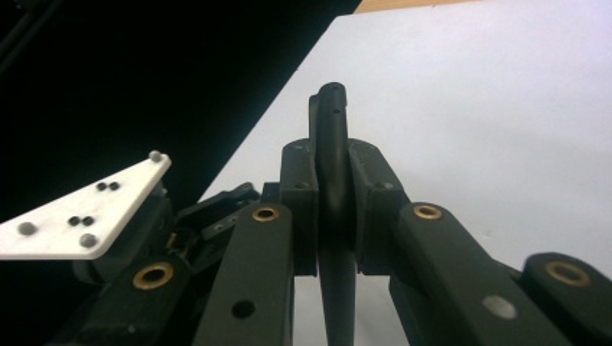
Q: Estimate the distance between the camera and the spot at pixel x=145, y=130. Answer in mm.
A: 882
Q: Judging from the image, how far is the spot at pixel x=145, y=130 from the spot at pixel x=531, y=192? Answer in mm.
A: 909
Q: Which sits closer to the camera, the spot at pixel x=16, y=192 or the spot at pixel x=501, y=64, in this frame?
A: spot at pixel x=501, y=64
